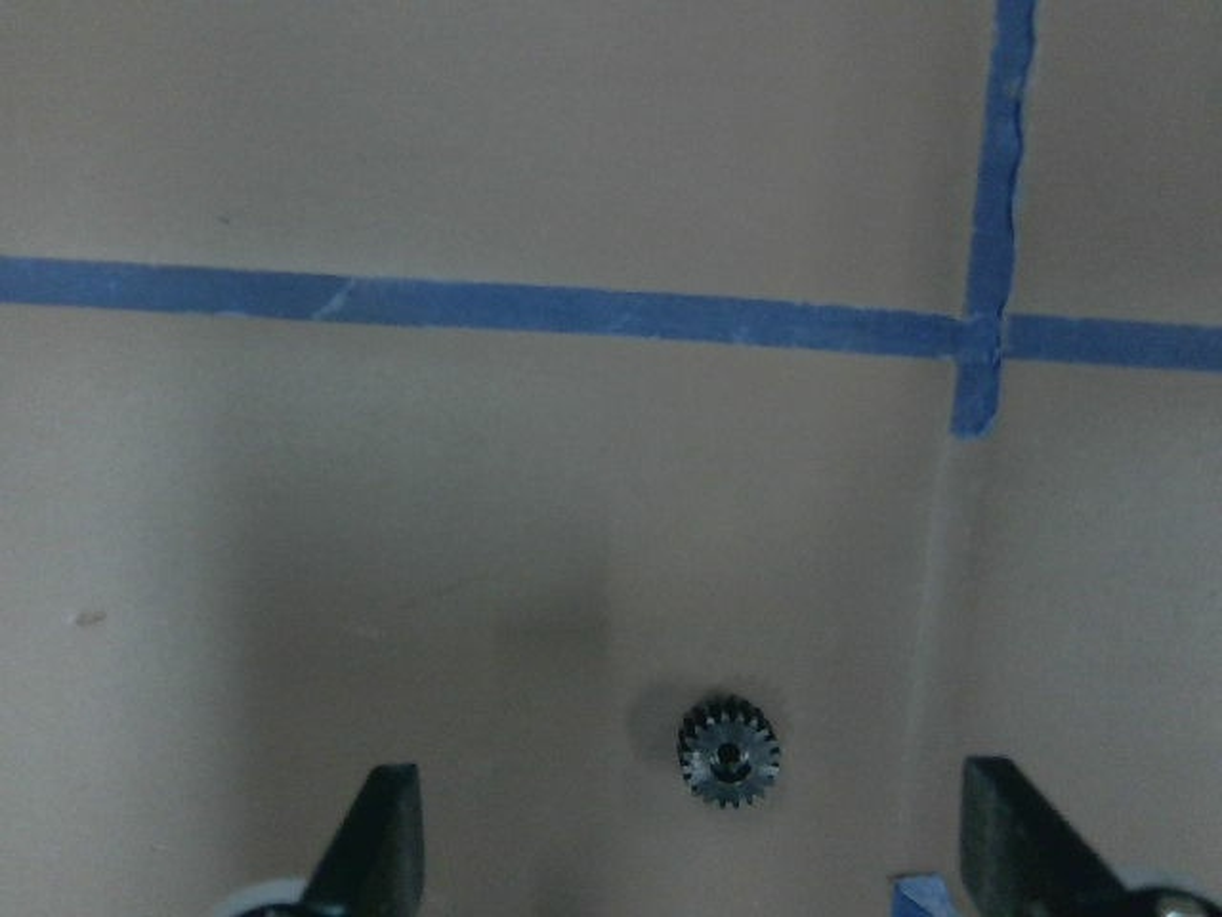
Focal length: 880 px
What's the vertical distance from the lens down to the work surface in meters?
Approx. 0.174 m

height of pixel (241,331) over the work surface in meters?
Approx. 0.000 m

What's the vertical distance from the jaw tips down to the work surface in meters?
Approx. 0.021 m

